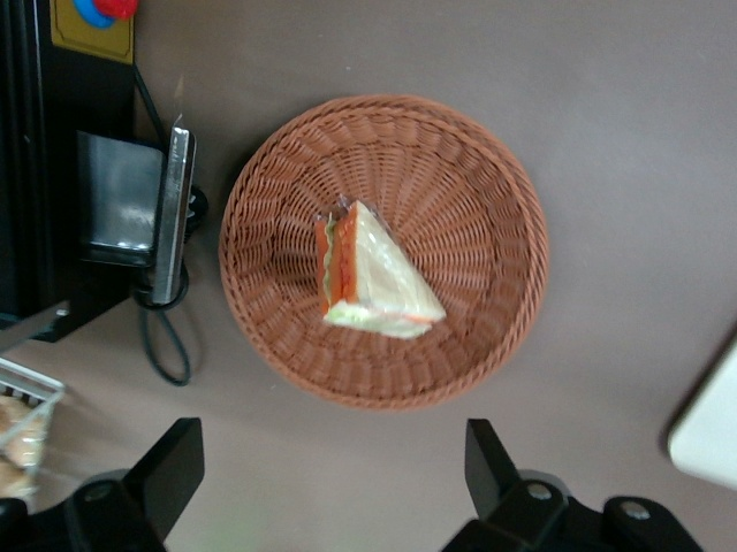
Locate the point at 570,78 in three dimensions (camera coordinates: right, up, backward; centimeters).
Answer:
(17.3, 17.7, -38.7)

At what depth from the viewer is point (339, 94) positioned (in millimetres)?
404

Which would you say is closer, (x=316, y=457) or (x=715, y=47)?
(x=715, y=47)

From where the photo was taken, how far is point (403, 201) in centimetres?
41.1

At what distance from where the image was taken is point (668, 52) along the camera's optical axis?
375mm

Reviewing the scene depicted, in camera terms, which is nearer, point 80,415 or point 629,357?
point 629,357

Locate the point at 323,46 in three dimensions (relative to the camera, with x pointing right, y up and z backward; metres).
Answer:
(-0.043, 0.208, -0.392)

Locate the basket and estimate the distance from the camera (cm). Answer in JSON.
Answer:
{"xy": [494, 220], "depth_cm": 41.5}

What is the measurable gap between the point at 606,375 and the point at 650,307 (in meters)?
0.085

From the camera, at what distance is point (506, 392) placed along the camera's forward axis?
0.492 m

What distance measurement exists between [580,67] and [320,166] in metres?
0.243

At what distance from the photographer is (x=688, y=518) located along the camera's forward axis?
0.528 meters

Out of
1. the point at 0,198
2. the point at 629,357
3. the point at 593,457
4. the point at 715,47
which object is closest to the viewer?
the point at 0,198

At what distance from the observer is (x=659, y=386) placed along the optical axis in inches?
18.76

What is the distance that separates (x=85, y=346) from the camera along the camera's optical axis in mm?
509

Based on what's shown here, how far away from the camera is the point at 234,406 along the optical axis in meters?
0.522

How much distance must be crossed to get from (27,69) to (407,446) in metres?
0.486

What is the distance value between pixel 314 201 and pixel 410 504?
0.388m
